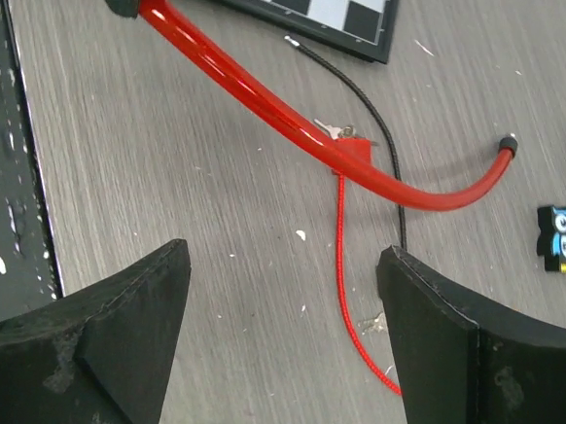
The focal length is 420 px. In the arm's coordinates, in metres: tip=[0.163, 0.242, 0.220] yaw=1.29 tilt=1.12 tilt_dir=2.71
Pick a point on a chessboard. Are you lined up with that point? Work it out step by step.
Chessboard: at (331, 3)
Going straight down, the gripper lands at: (214, 274)
Offset right in the picture ~ 0.093 m
Offset up in the picture ~ 0.250 m
Picture right, in the arm's axes = (cos(yaw), sin(yaw)) = (cos(1.29), sin(1.29)) = (0.277, 0.961)
Picture up, in the arm's axes = (-sin(yaw), cos(yaw)) = (-0.961, 0.277)
Move = offset right * picture right + offset up * picture up = 0.093 * (0.277, 0.961) + 0.250 * (-0.961, 0.277) = (-0.214, 0.159) m
Target = tip + move = (0.163, 0.242) + (-0.214, 0.159) = (-0.051, 0.401) m
Length of the move = sqrt((-0.214)**2 + 0.159**2) = 0.267 m
Lined up (within 0.02 m)? 0.267 >= 0.02, so no
